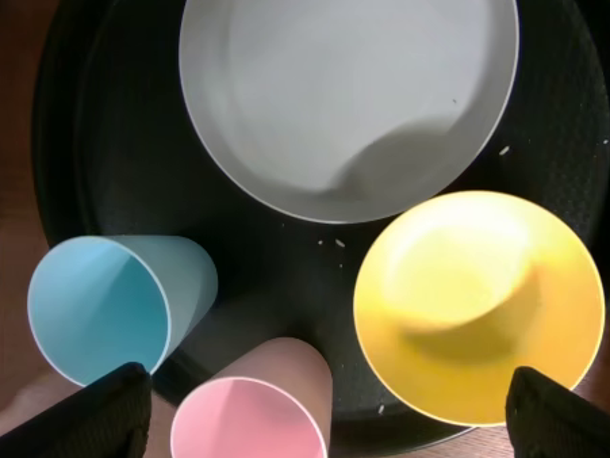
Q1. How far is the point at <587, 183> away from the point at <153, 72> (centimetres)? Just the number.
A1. 26.9

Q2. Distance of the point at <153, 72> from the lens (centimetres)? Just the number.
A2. 28.4

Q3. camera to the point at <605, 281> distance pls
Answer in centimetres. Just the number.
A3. 22.9

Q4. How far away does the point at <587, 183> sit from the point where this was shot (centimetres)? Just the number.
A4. 23.5

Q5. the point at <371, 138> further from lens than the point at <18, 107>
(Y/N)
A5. N.

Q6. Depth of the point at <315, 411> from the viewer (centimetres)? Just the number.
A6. 20.7

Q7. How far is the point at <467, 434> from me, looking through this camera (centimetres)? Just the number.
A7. 27.0

